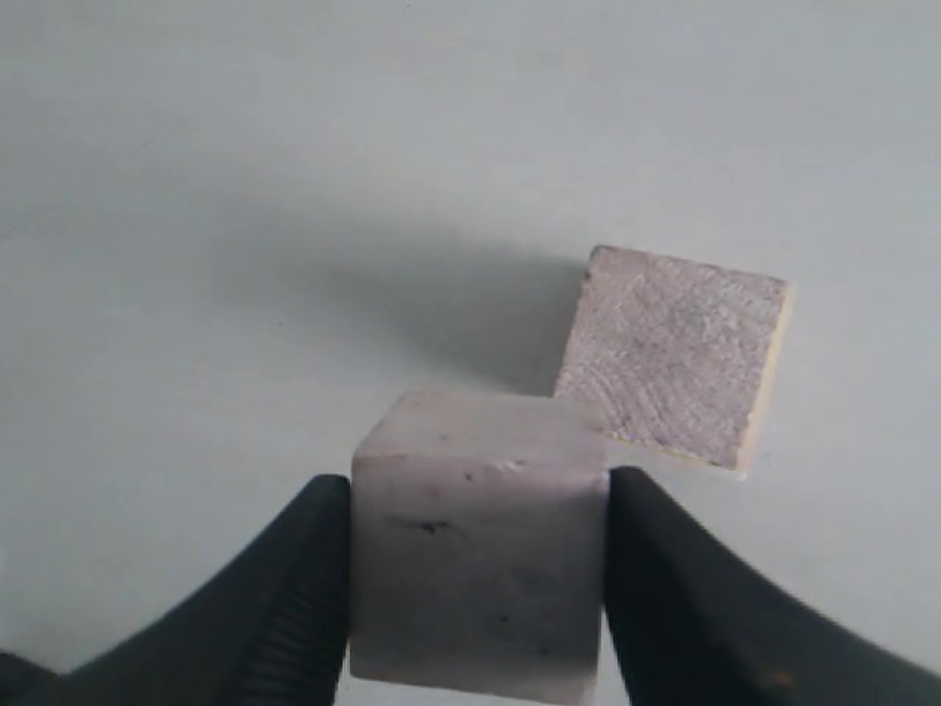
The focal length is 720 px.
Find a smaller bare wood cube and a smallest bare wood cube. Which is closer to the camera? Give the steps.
Smaller bare wood cube: pixel (674, 341), depth ≈ 18.6 cm
Smallest bare wood cube: pixel (481, 489), depth ≈ 10.4 cm
Depths: 10.4 < 18.6
Closer: smallest bare wood cube
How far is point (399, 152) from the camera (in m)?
0.42
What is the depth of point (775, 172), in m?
0.36
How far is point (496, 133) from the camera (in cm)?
40.3
